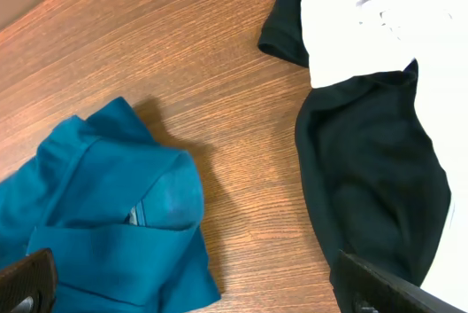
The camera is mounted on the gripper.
**Question:** Tell me how to nudge the arm so it's aiming right at the white cloth @ (366, 36). (Unit: centimetres)
**Answer:** right by 12.7 centimetres; up by 6.6 centimetres

**Question:** Along the tool's pointing axis, how far past the tip is the white cloth @ (366, 36)? (Unit: centimetres)
**Answer:** 16.6 centimetres

**Question:** The blue garment @ (99, 196) closer than 10 centimetres to the fingertips? Write 1 for yes and 0 for no.
**Answer:** 0

**Question:** I need to line up with the black garment @ (376, 191). How far sideways? (Unit: centimetres)
**Answer:** right by 13.9 centimetres

